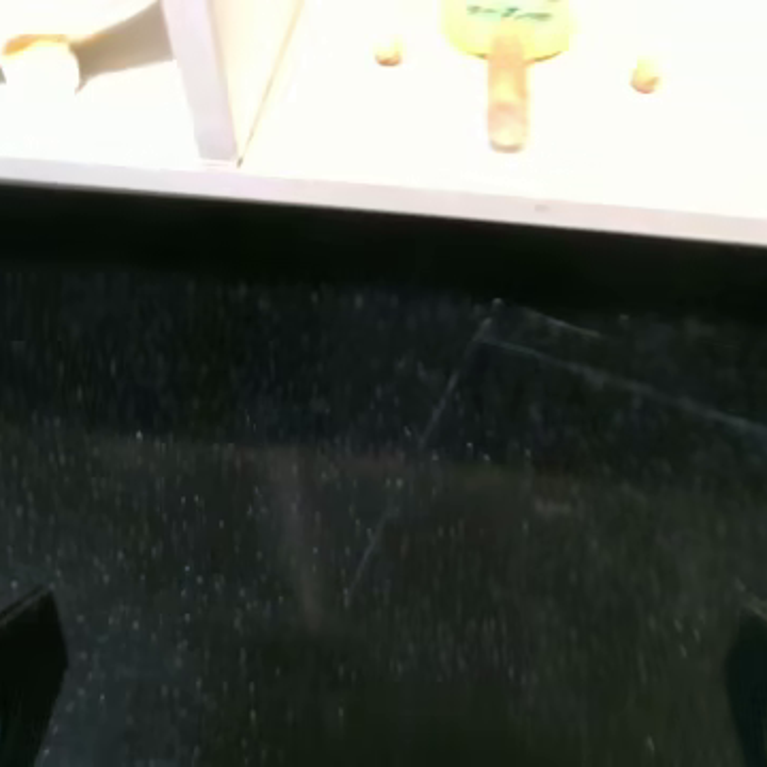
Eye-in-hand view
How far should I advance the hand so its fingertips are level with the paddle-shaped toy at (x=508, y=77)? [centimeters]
Roughly 16.5 centimeters.

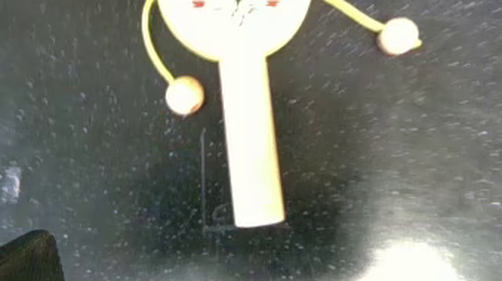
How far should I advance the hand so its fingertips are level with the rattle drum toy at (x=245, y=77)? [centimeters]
Roughly 5.8 centimeters.

